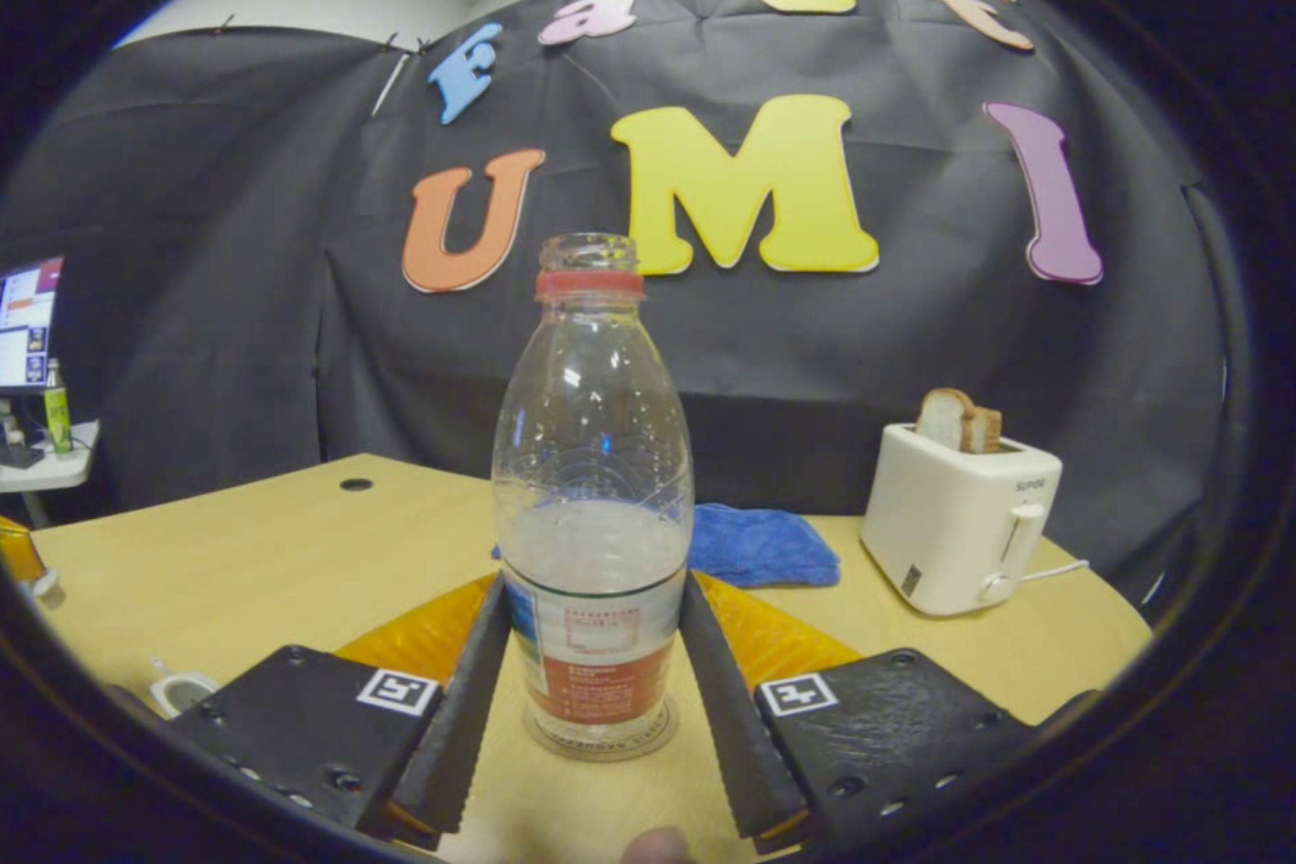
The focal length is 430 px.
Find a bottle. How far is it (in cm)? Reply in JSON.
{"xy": [589, 456], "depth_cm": 10.0}
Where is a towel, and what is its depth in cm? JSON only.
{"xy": [757, 548], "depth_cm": 38.4}
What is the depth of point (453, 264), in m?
0.642
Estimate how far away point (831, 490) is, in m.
0.444
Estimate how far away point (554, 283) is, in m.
0.107
